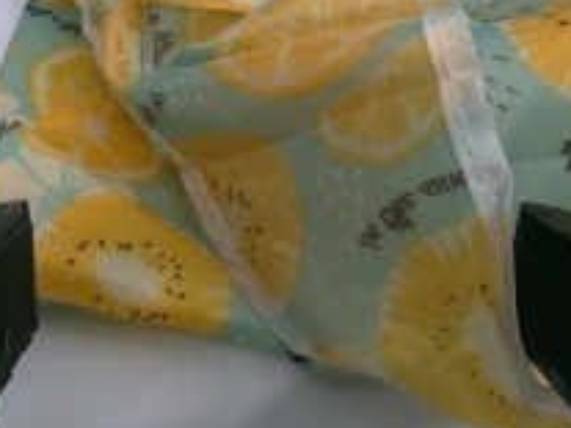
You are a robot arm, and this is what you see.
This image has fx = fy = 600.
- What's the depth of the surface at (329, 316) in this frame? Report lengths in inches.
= 4.9
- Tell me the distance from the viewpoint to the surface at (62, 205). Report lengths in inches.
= 5.6
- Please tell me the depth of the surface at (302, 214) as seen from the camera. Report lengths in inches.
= 4.9
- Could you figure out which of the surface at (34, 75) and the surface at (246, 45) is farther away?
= surface at (34, 75)
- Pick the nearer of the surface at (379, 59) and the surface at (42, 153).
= surface at (379, 59)
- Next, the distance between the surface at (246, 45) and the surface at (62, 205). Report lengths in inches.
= 2.3
